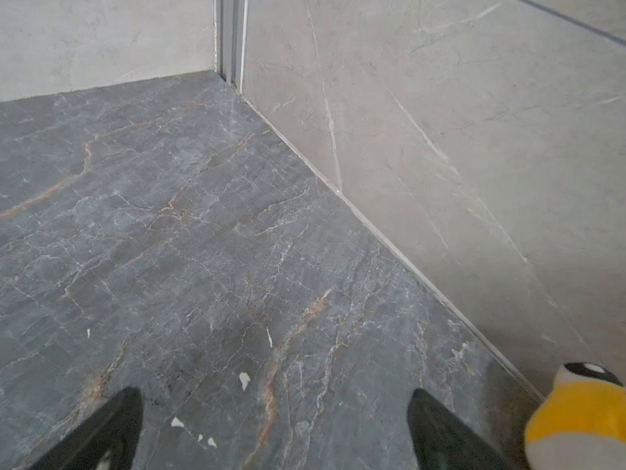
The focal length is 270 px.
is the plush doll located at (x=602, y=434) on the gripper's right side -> yes
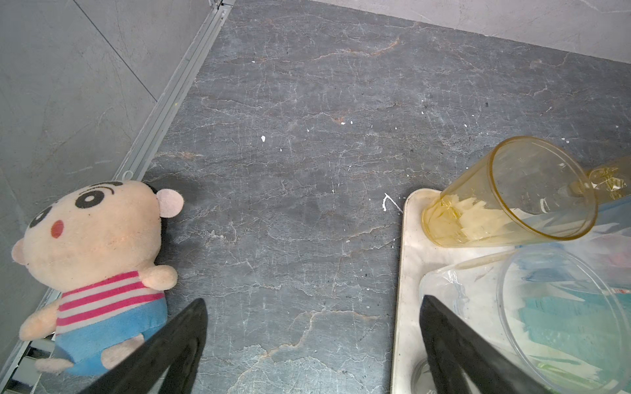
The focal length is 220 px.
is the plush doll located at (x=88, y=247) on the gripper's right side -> no
